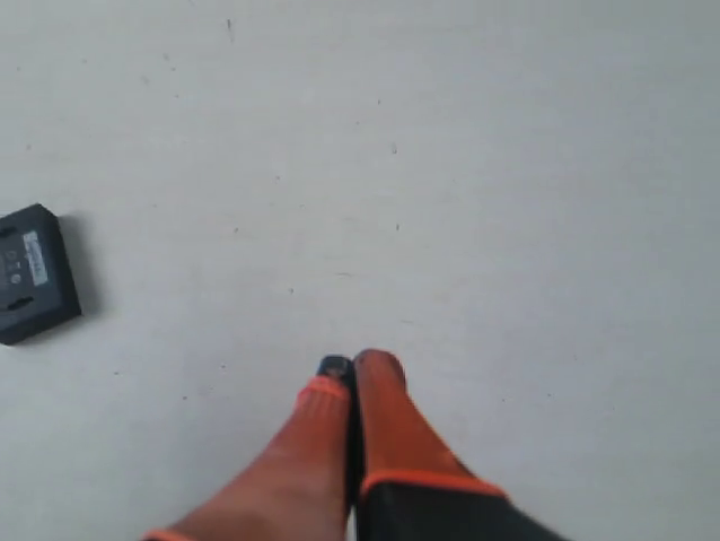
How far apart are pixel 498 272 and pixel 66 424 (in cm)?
30.4

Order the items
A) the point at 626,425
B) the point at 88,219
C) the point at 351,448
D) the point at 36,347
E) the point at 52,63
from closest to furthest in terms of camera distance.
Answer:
the point at 351,448 < the point at 626,425 < the point at 36,347 < the point at 88,219 < the point at 52,63

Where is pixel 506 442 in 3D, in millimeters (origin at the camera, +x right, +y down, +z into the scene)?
(91, 107, 354)

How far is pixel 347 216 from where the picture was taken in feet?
1.338

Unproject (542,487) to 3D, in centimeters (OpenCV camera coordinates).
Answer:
(11.0, 13.0, 34.5)

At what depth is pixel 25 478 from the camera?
0.359 m

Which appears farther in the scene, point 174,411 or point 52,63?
point 52,63

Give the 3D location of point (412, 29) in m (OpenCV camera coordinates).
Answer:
(0.044, -0.200, 0.456)

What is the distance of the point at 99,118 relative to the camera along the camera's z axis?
443 millimetres

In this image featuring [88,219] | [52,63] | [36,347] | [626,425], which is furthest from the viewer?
[52,63]

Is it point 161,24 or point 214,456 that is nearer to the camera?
point 214,456

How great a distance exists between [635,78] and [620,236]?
135 millimetres

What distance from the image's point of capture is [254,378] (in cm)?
37.3

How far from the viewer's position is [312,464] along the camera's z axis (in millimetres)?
77

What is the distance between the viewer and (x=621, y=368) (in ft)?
1.194

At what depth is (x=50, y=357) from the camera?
1.253 feet

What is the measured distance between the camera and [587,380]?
363 millimetres

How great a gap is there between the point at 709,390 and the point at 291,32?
405 millimetres

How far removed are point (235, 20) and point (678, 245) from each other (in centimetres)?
38.9

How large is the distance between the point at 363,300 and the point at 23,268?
23.2 centimetres

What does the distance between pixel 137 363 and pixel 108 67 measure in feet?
0.827

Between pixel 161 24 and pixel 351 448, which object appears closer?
pixel 351 448

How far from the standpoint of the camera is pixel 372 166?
0.420 meters
